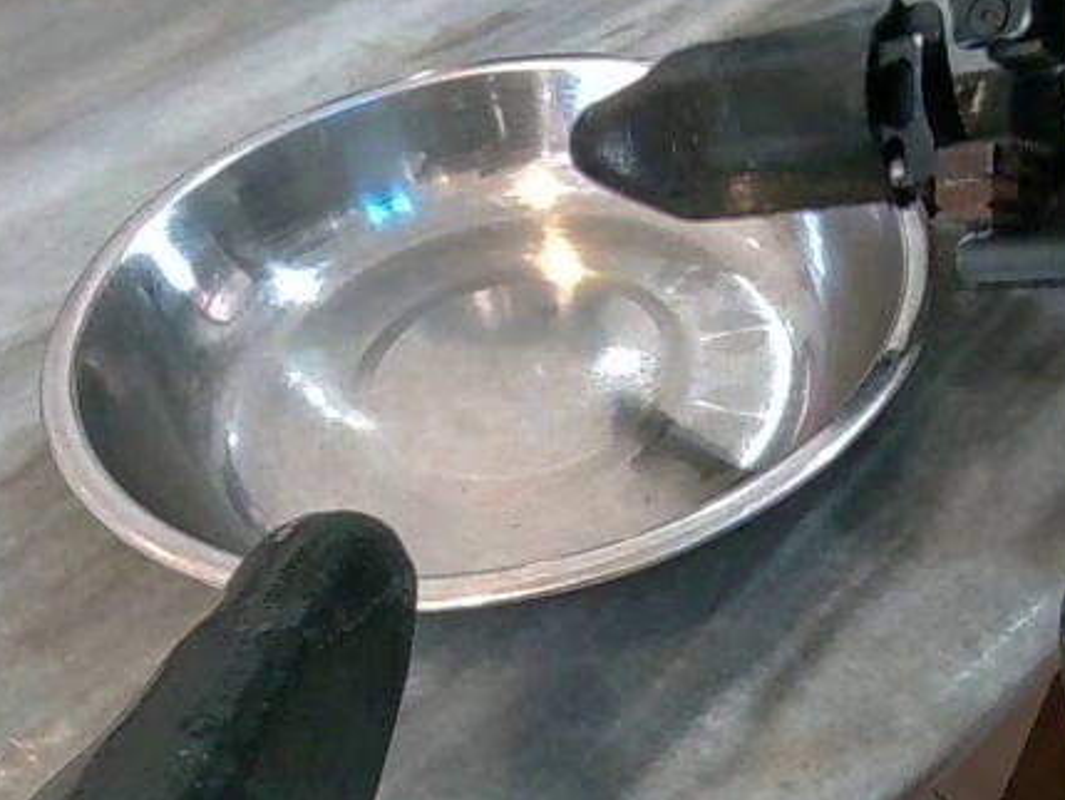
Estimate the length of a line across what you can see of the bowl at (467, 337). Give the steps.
Physical size: about 15.4 cm
Endpoints: (42, 408), (924, 261)
Size in the image = sqrt((924 - 42)^2 + (408 - 261)^2) = 894 px
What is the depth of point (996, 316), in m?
0.21
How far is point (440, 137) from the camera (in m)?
0.23
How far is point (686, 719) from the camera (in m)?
0.16
